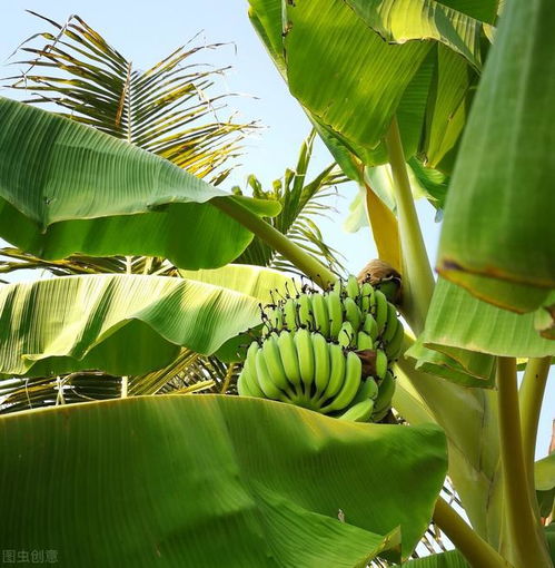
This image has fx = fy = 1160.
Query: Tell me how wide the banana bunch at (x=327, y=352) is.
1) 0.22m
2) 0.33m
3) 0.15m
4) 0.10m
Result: 2)
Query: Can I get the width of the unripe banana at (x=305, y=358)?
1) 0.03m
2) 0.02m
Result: 1)
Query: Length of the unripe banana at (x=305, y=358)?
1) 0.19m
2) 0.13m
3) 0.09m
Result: 2)
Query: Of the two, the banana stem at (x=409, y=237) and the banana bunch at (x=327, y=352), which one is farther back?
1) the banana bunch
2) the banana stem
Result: 2)
